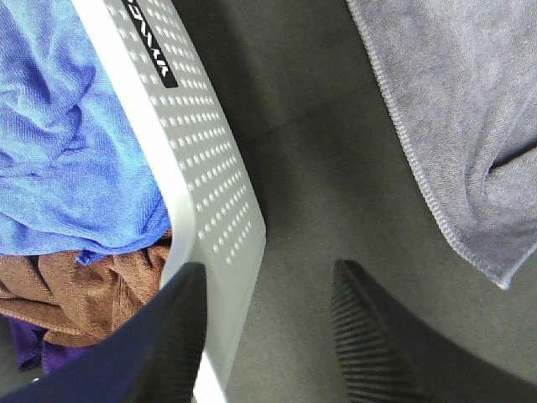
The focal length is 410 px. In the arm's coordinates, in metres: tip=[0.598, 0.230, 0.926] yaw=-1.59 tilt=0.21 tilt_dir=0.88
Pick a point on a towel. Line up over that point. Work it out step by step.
Towel: at (454, 62)
Going straight down, the gripper lands at: (305, 168)
Gap right in the picture ≈ 0.095 m
Gap up in the picture ≈ 0.076 m
Picture right, in the arm's axes = (cos(yaw), sin(yaw)) = (cos(-1.59), sin(-1.59)) = (-0.019, -1.000)
Picture up, in the arm's axes = (-sin(yaw), cos(yaw)) = (1.000, -0.019)
Move = gap right * picture right + gap up * picture up = 0.095 * (-0.019, -1.000) + 0.076 * (1.000, -0.019) = (0.074, -0.096) m
Goal = tip + move = (0.598, 0.230) + (0.074, -0.096) = (0.672, 0.134) m
Distance to move = sqrt(0.074^2 + (-0.096)^2) = 0.121 m
Lined up already (within 0.02 m)? 0.121 >= 0.02, so no
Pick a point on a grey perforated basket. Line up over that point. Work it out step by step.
Grey perforated basket: at (144, 48)
Going straight down, the gripper lands at: (305, 168)
Gap right in the picture ≈ -0.066 m
Gap up in the picture ≈ 0.073 m
Picture right, in the arm's axes = (cos(yaw), sin(yaw)) = (cos(-1.59), sin(-1.59)) = (-0.019, -1.000)
Picture up, in the arm's axes = (-sin(yaw), cos(yaw)) = (1.000, -0.019)
Move = gap right * picture right + gap up * picture up = -0.066 * (-0.019, -1.000) + 0.073 * (1.000, -0.019) = (0.074, 0.065) m
Goal = tip + move = (0.598, 0.230) + (0.074, 0.065) = (0.672, 0.295) m
Distance to move = sqrt(0.074^2 + 0.065^2) = 0.098 m
Lined up already (within 0.02 m)? 0.098 >= 0.02, so no
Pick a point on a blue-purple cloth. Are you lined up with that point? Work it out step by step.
Blue-purple cloth: at (34, 352)
Going straight down, the gripper lands at: (305, 168)
Gap right in the picture ≈ -0.200 m
Gap up in the picture ≈ -0.147 m
Picture right, in the arm's axes = (cos(yaw), sin(yaw)) = (cos(-1.59), sin(-1.59)) = (-0.019, -1.000)
Picture up, in the arm's axes = (-sin(yaw), cos(yaw)) = (1.000, -0.019)
Move = gap right * picture right + gap up * picture up = -0.200 * (-0.019, -1.000) + (-0.147) * (1.000, -0.019) = (-0.143, 0.203) m
Goal = tip + move = (0.598, 0.230) + (-0.143, 0.203) = (0.455, 0.433) m
Distance to move = sqrt((-0.143)^2 + 0.203^2) = 0.248 m
Lined up (within 0.02 m)? 0.248 >= 0.02, so no
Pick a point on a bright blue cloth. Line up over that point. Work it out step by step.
Bright blue cloth: at (79, 189)
Going straight down, the gripper lands at: (305, 168)
Gap right in the picture ≈ -0.143 m
Gap up in the picture ≈ -0.011 m
Picture right, in the arm's axes = (cos(yaw), sin(yaw)) = (cos(-1.59), sin(-1.59)) = (-0.019, -1.000)
Picture up, in the arm's axes = (-sin(yaw), cos(yaw)) = (1.000, -0.019)
Move = gap right * picture right + gap up * picture up = -0.143 * (-0.019, -1.000) + (-0.011) * (1.000, -0.019) = (-0.008, 0.143) m
Goal = tip + move = (0.598, 0.230) + (-0.008, 0.143) = (0.590, 0.373) m
Distance to move = sqrt((-0.008)^2 + 0.143^2) = 0.143 m
Lined up already (within 0.02 m)? 0.143 >= 0.02, so no
